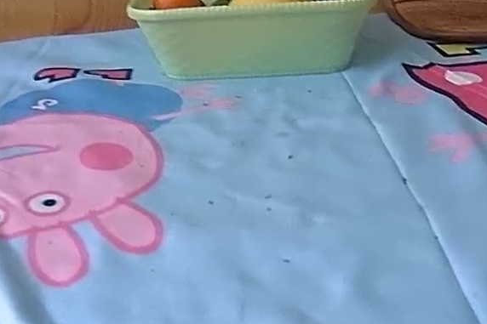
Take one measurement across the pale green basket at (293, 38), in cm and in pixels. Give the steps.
Actual span: about 15.2 cm
Edge pixels: (139, 27), (366, 16)
Span in the image = sqrt((366 - 139)^2 + (27 - 16)^2) = 227 px
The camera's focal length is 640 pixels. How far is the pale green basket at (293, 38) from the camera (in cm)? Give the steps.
Depth = focal length * actual span / span in the image = 640 * 15.2 / 227 = 42.9 cm
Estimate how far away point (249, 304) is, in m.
0.235
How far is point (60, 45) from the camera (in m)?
0.553
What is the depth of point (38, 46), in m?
0.560
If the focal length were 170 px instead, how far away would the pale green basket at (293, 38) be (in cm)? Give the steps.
Depth = focal length * actual span / span in the image = 170 * 15.2 / 227 = 11.4 cm
